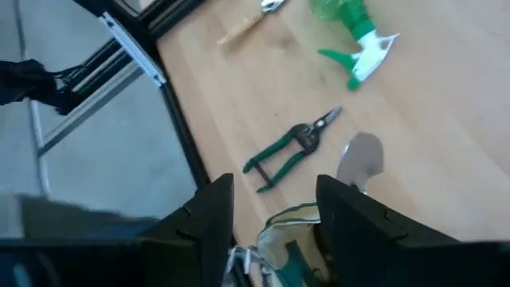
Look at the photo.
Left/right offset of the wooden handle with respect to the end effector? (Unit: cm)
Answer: left by 3 centimeters
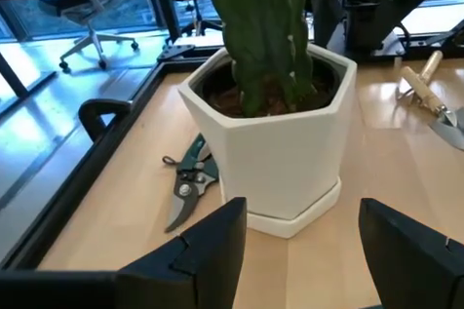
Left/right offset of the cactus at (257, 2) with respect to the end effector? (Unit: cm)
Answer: left by 2 centimeters
